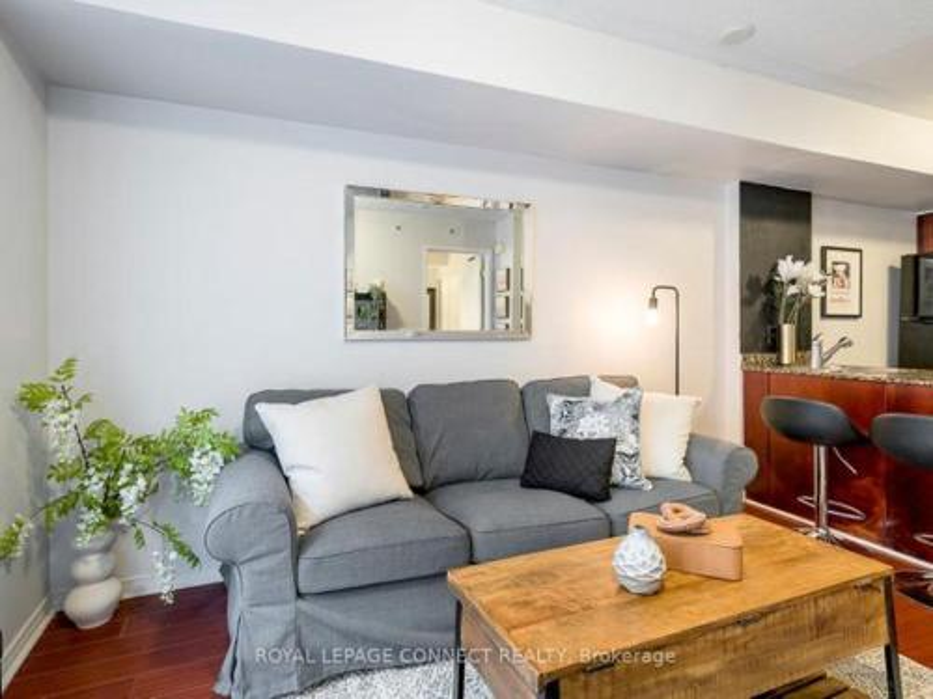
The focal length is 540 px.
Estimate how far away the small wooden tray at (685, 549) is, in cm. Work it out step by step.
Opposite edges: (628, 527), (743, 544)
True size: about 31.8 cm
Size in the image = sqrt((743 - 628)^2 + (544 - 527)^2) = 116 px
Distance = focal length * true size / size in the image = 540 * 31.8 / 116 = 148.0 cm
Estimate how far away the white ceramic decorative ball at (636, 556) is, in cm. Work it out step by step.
Opposite edges: (639, 525), (639, 594)
True size: about 17.6 cm
Size in the image = 594 - 525 = 69 px
Distance = focal length * true size / size in the image = 540 * 17.6 / 69 = 137.7 cm
